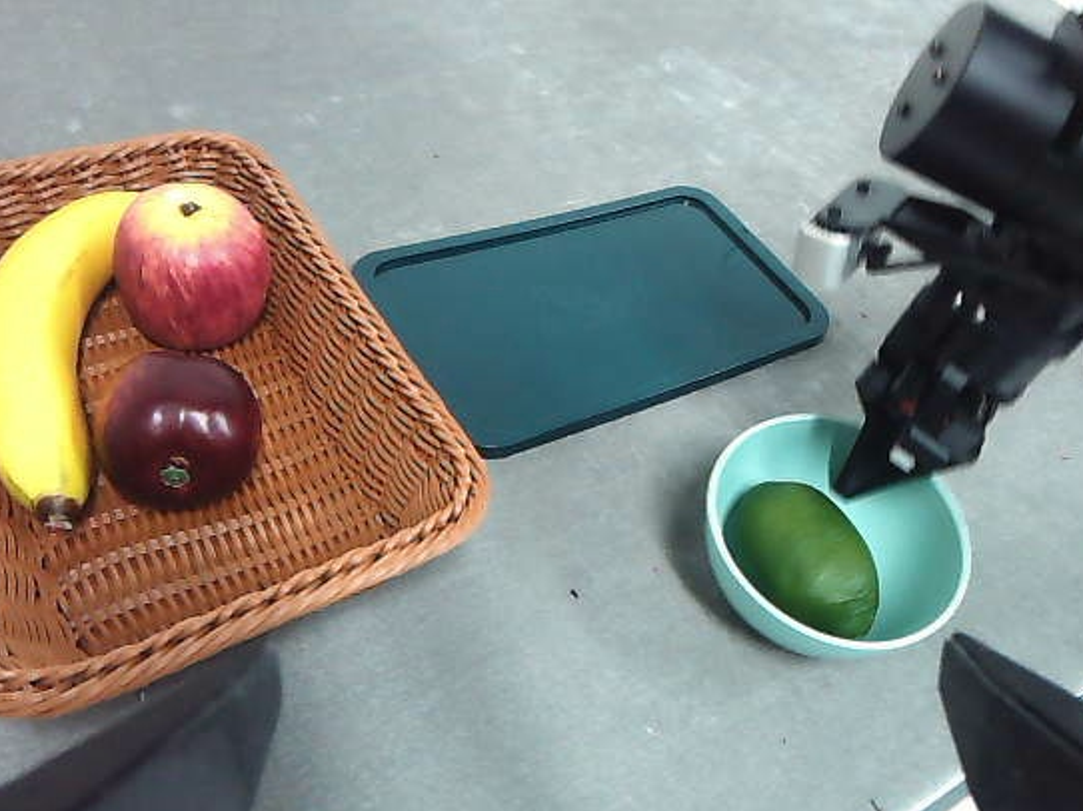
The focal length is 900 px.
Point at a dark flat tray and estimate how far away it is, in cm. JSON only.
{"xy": [590, 306], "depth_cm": 54.9}
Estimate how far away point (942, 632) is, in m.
0.451
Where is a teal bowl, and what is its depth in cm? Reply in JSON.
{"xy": [940, 564], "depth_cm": 41.5}
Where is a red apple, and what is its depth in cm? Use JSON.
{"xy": [194, 264], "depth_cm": 41.6}
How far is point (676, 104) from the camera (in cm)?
72.8
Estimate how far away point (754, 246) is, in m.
0.615
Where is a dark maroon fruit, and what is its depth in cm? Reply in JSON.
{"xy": [174, 428], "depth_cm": 36.5}
